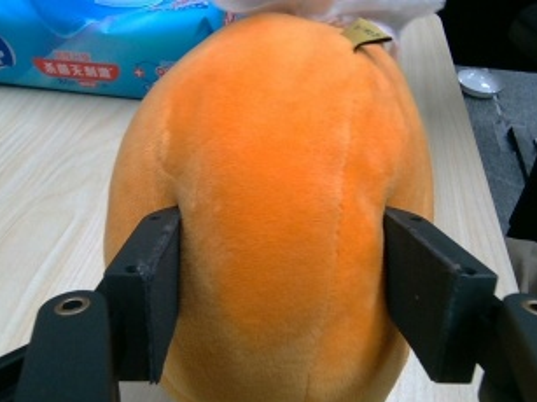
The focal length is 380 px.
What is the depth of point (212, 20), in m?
0.231
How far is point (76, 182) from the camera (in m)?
0.220
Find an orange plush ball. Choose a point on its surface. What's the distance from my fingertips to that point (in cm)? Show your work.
Where the fingertips would meet: at (281, 231), depth ≈ 11.2 cm
Orange plush ball: at (275, 140), depth ≈ 8.1 cm
Forward = object depth - fingertip depth = 8.1 - 11.2 = -3.1 cm
Right of the fingertips ≈ -0.4 cm
Down from the fingertips ≈ -2.1 cm
Distance = √(forward² + right² + down²) = √((-3.1)² + (-0.4)² + (-2.1)²) = 3.8 cm
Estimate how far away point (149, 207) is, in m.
0.091
